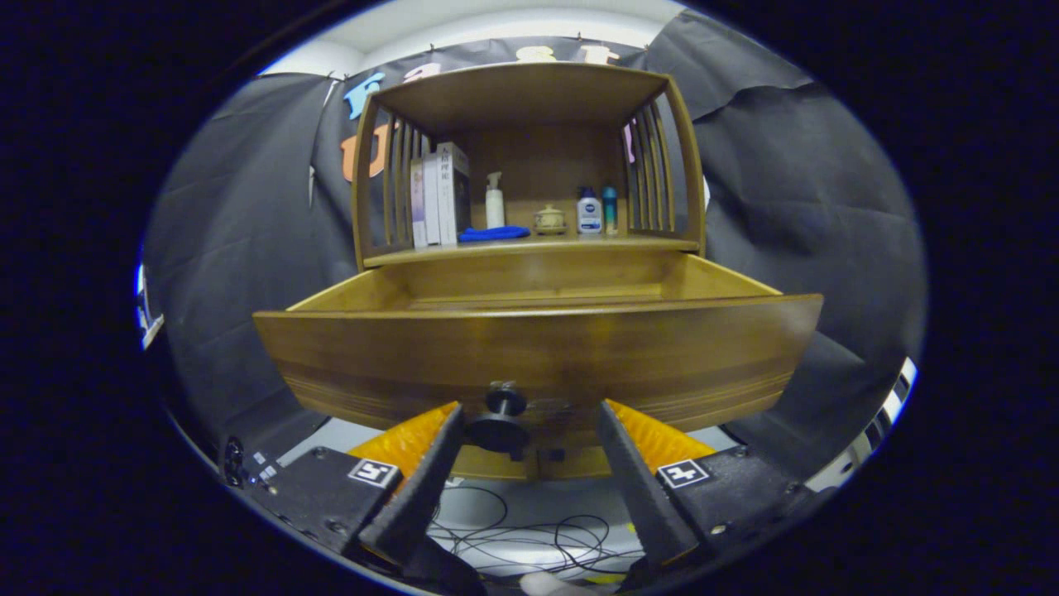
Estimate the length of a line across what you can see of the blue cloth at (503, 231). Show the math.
True span ≈ 15.5 cm
Opposite edges: (459, 235), (529, 230)
Span in the image = √((529 − 459)² + (235 − 230)²) = 70 px
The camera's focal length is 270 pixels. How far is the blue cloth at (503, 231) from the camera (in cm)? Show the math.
Depth = focal length × true span ÷ span in the image = 270 × 15.5 ÷ 70 = 59.8 cm
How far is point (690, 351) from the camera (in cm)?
15.1
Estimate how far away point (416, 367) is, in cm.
16.0
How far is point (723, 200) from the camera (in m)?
0.72
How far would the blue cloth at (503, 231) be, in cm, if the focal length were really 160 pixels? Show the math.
Depth = focal length × true span ÷ span in the image = 160 × 15.5 ÷ 70 = 35.4 cm
